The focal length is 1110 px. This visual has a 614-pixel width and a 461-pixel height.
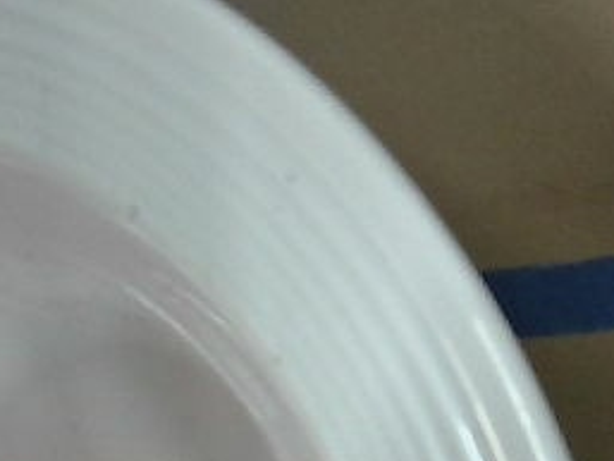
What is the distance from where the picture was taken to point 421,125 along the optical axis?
0.157 meters

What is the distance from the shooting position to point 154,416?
166 millimetres

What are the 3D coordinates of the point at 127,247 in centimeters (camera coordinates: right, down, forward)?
(-2.4, 0.2, 15.1)

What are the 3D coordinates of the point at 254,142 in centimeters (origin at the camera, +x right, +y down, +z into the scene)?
(-0.6, -1.0, 13.1)

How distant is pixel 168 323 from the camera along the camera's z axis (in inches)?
6.39

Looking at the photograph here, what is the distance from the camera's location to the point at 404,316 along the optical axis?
11.8 cm

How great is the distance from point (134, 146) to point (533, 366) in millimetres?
59

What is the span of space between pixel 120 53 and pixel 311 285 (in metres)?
0.040

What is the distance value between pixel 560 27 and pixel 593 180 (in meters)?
0.021

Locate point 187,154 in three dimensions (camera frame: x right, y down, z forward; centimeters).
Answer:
(-1.4, -0.9, 13.7)

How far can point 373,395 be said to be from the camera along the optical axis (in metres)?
0.119

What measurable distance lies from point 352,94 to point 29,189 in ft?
0.154

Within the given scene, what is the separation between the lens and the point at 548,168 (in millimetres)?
148

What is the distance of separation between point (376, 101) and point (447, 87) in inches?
0.44

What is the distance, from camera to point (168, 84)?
5.44 inches

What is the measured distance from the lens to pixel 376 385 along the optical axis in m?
0.119

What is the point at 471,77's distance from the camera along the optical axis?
0.153m

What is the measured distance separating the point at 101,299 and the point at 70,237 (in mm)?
12
